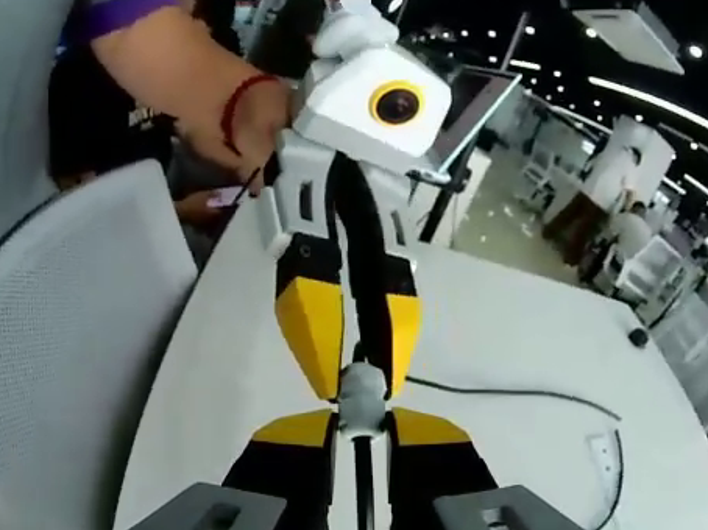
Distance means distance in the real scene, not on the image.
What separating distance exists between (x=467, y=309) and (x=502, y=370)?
0.129 m

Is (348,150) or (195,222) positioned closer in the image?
(348,150)

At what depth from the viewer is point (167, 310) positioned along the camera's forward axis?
1.140 ft

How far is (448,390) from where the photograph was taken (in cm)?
38.6

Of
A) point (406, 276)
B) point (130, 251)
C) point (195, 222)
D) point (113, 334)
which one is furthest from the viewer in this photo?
point (195, 222)

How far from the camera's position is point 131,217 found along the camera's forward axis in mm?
289

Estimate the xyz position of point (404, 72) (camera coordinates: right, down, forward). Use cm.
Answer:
(2.5, -9.3, 14.1)

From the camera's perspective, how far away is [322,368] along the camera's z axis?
0.398ft

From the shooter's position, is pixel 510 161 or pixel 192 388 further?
pixel 510 161

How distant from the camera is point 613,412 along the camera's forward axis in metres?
0.417

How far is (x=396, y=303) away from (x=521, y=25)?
0.691 metres

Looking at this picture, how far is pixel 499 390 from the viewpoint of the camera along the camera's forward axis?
40.5cm

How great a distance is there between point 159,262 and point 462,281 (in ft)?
1.655

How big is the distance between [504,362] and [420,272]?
217 millimetres

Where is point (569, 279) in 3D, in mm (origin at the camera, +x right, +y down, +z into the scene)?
(2118, 164, 2763)

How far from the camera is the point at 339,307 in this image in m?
0.133

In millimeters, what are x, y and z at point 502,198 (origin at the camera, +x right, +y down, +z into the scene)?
(2001, -874, 4077)

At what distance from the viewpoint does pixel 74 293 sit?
21.5 cm

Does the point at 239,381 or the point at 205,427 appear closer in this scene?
the point at 205,427

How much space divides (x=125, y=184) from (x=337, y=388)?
303 millimetres

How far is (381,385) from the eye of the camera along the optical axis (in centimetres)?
12.3

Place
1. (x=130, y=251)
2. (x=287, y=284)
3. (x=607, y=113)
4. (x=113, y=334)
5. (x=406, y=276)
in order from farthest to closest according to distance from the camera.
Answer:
(x=607, y=113)
(x=130, y=251)
(x=113, y=334)
(x=406, y=276)
(x=287, y=284)

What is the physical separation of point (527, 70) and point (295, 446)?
578.3cm
